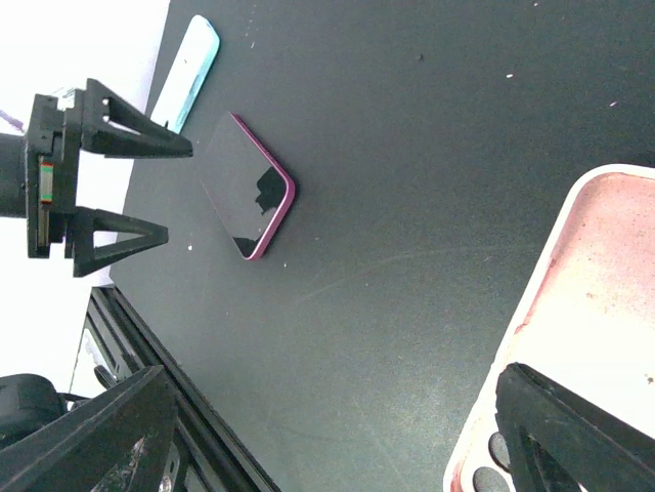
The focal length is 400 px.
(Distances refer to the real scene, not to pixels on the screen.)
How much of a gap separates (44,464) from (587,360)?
0.162 meters

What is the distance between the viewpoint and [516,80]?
0.591 feet

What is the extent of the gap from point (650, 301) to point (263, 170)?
245mm

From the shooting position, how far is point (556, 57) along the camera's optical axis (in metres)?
0.169

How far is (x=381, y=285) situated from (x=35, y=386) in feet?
1.106

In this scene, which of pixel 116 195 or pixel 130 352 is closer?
pixel 130 352

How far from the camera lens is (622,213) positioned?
0.142 metres

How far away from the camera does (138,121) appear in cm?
28.4

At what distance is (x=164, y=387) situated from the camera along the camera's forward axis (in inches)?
3.54

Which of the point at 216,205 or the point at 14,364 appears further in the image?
the point at 14,364

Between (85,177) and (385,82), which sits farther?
(85,177)

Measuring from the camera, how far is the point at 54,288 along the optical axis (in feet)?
2.019

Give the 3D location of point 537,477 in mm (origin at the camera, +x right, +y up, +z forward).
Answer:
(42, -45, 78)

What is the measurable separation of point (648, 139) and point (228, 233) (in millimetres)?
271

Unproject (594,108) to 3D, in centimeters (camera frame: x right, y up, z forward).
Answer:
(10.7, 5.5, 15.6)

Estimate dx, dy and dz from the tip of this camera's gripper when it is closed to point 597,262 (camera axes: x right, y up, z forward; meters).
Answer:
(0.098, 0.028, 0.050)

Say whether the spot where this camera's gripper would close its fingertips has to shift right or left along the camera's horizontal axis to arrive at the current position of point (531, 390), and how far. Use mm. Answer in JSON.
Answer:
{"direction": "right", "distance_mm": 38}

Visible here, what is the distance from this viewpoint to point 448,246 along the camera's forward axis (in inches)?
7.65

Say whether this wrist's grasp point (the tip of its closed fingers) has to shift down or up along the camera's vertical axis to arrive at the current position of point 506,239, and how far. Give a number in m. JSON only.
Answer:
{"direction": "up", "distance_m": 0.037}

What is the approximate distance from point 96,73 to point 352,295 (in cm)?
55.7

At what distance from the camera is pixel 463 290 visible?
0.610ft

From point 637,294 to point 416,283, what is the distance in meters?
0.091

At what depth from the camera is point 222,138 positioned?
1.200ft

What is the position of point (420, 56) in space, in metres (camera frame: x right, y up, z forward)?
(0.054, 0.106, 0.221)

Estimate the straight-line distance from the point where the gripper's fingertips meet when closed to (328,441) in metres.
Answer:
0.161

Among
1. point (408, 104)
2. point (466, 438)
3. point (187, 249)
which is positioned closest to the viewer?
point (466, 438)

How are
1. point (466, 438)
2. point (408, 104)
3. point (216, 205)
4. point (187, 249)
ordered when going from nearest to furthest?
point (466, 438)
point (408, 104)
point (216, 205)
point (187, 249)
